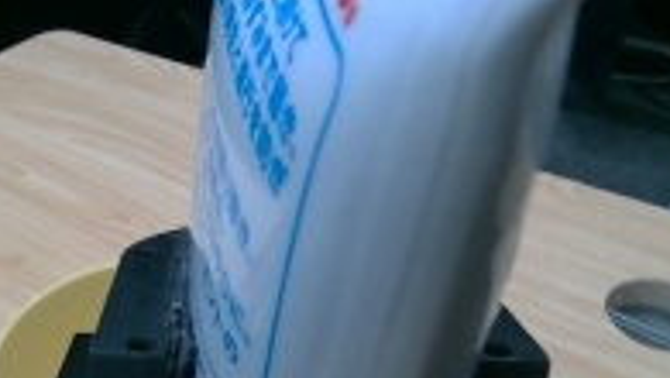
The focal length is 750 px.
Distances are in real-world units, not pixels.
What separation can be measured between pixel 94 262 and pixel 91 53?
28.5 cm

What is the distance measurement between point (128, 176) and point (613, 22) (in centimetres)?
128.5

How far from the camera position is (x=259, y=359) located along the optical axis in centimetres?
6.6

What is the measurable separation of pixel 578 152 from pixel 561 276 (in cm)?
136.9

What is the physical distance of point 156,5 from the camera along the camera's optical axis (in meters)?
1.53

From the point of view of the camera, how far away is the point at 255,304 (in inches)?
2.54

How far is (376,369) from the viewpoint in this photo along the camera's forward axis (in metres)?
0.06

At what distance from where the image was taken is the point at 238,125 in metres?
0.07

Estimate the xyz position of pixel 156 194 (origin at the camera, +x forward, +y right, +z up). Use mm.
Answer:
(459, -112, -3)

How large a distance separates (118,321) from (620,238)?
1.258 ft

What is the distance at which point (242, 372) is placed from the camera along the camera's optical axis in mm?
67

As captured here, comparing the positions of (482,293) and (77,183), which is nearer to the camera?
(482,293)

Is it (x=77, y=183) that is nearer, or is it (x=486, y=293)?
(x=486, y=293)

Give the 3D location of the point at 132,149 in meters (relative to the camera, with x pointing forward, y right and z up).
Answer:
(0.502, -0.139, 0.027)

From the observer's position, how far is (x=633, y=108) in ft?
6.05

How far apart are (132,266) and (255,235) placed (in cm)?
3.6

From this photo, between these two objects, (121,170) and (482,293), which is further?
(121,170)

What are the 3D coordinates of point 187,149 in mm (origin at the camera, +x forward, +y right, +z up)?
(501, -100, 27)

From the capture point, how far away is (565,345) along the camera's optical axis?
35.7cm

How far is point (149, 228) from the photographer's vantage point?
1.412 feet

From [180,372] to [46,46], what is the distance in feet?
2.06
